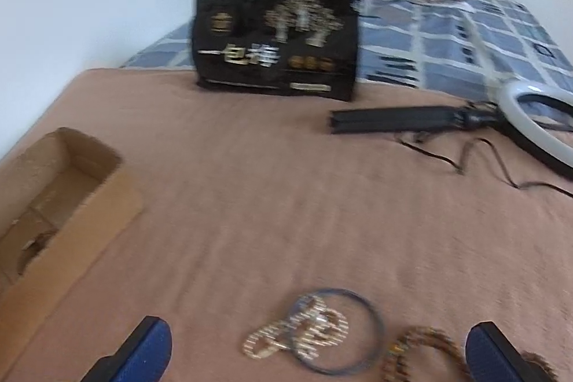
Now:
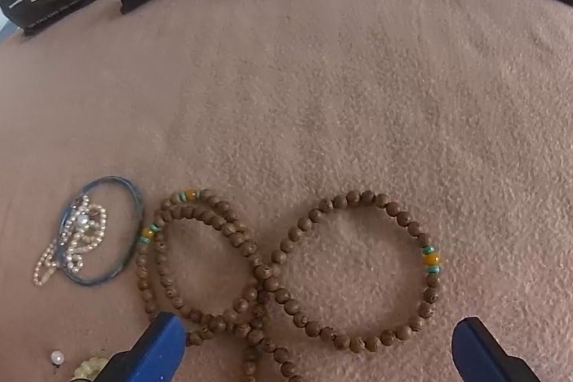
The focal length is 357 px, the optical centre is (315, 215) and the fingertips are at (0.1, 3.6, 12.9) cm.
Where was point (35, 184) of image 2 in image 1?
[241, 259]
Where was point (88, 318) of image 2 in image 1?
out of view
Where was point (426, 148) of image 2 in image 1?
[560, 333]
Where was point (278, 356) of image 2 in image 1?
out of view
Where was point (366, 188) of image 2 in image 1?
[531, 351]
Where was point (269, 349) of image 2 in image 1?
out of view
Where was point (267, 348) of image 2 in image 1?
out of view
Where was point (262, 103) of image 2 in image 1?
[472, 278]
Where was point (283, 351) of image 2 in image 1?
out of view
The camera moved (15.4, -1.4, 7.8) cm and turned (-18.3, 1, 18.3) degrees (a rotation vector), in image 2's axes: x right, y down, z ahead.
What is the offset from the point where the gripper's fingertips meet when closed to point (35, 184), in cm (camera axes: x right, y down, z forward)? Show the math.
Match in image 1: (241, 259)
Lens distortion: too large to triangulate
Depth ≈ 21.6 cm
Right of the camera ≈ -22.0 cm
Down from the camera ≈ -2.4 cm
Offset = (right, down, depth) − fingertips = (-22.0, -2.4, 21.6) − (0.1, 3.6, 12.9) = (-22.1, -6.0, 8.7) cm
Between the fingers? no
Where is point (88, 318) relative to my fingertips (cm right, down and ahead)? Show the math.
Match in image 1: out of view, so can't triangulate
Depth ≈ 16.7 cm
Right of the camera ≈ -12.9 cm
Down from the camera ≈ 5.9 cm
Offset = (right, down, depth) − fingertips = (-12.9, 5.9, 16.7) − (0.1, 3.6, 12.9) = (-13.0, 2.3, 3.8) cm
Between the fingers? no
